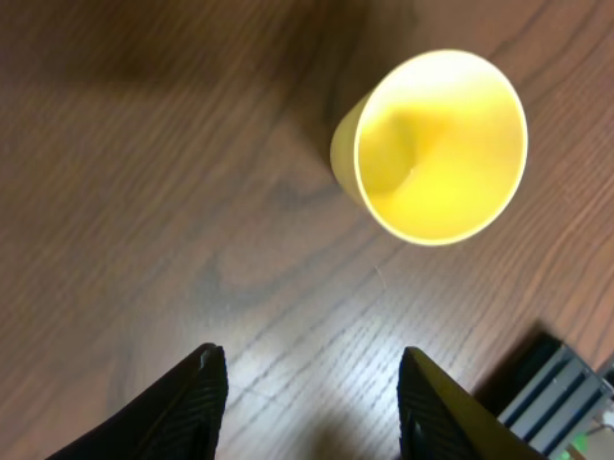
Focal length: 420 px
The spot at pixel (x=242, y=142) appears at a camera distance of 23.4 centimeters.
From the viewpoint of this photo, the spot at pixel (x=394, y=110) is 24.1 centimeters away.
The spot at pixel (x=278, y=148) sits 23.8 centimeters from the camera.
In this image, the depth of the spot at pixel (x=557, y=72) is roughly 25.9 centimeters.
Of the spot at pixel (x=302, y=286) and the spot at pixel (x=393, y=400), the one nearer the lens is the spot at pixel (x=393, y=400).
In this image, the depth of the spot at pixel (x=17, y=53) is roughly 20.8 centimeters.
